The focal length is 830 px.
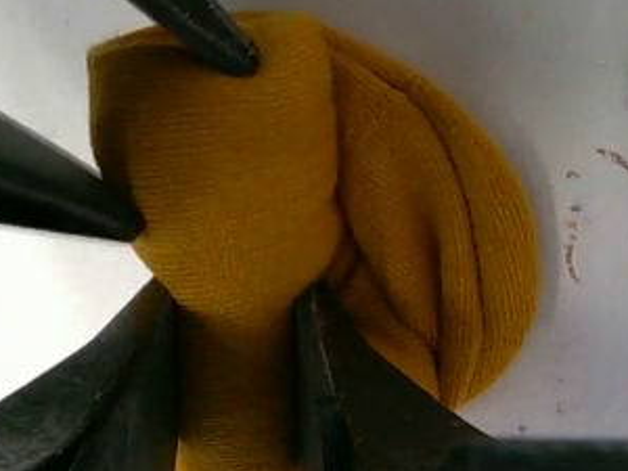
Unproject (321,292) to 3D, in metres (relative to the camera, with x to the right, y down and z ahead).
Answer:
(0.001, 0.009, 0.133)

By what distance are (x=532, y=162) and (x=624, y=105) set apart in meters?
0.017

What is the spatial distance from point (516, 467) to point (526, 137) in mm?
103

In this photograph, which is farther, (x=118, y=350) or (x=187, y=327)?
(x=187, y=327)

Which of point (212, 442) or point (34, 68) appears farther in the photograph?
point (34, 68)

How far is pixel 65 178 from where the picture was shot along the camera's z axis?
0.378 ft

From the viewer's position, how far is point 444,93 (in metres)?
0.136

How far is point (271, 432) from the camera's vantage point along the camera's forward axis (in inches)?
5.33

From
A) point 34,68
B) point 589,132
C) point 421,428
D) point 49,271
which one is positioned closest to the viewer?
point 421,428

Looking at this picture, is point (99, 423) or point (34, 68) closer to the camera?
point (99, 423)

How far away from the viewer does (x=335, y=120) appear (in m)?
0.135

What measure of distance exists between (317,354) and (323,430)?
0.023 metres

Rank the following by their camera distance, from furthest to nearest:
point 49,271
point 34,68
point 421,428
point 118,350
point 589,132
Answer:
point 49,271
point 34,68
point 589,132
point 118,350
point 421,428

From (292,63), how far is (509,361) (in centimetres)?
6.3

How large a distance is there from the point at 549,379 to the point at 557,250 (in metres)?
0.025

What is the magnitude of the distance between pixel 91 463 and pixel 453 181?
0.256 ft

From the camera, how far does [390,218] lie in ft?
0.446

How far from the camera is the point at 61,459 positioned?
0.071 meters

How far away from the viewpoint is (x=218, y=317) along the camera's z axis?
12.8 cm

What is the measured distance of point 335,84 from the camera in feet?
0.442

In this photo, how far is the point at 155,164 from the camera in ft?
0.401

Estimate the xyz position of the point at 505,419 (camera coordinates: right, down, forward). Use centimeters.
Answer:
(3.5, 3.4, 15.6)

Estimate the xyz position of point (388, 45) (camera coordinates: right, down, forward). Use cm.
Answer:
(1.3, -3.2, 13.9)
